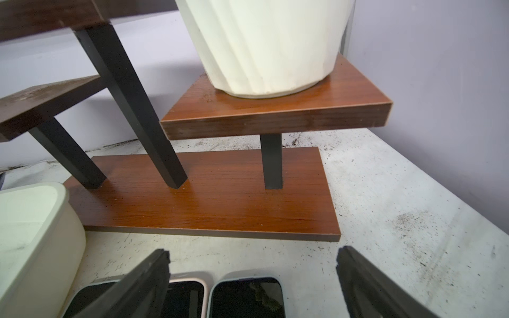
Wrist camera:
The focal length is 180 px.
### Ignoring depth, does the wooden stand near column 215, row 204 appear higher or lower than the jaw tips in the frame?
higher

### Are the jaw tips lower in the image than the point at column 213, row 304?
no

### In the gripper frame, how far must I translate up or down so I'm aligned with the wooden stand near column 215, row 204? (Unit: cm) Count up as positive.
-8.2

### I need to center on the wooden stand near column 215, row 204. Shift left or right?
left

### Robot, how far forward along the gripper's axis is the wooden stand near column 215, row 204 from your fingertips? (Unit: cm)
13.4

